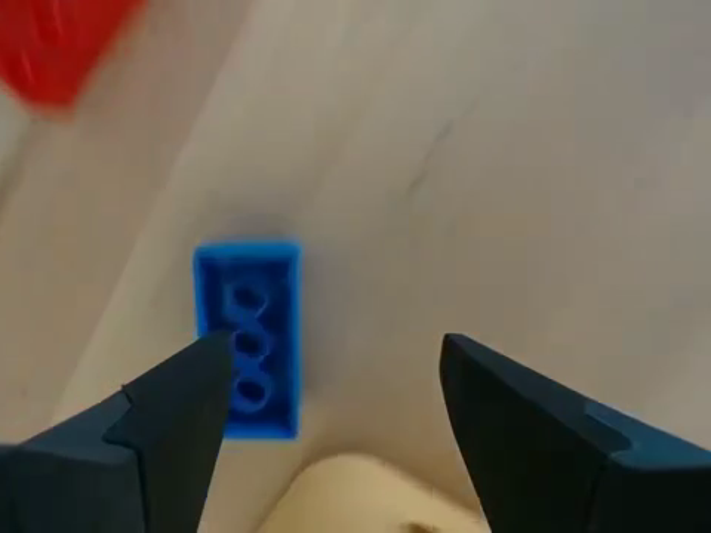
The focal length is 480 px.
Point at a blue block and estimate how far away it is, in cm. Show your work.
Pixel: (246, 271)
Endpoints: (247, 242), (247, 438)
Apparent span = 438 - 242 = 196 px
Physical span ≈ 6.7 cm
Depth = focal length · physical span / apparent span = 480 · 6.7 / 196 = 16.4 cm
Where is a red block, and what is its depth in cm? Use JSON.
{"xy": [39, 42], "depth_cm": 13.6}
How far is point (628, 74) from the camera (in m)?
0.153
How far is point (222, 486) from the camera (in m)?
0.190
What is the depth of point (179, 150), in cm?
16.1
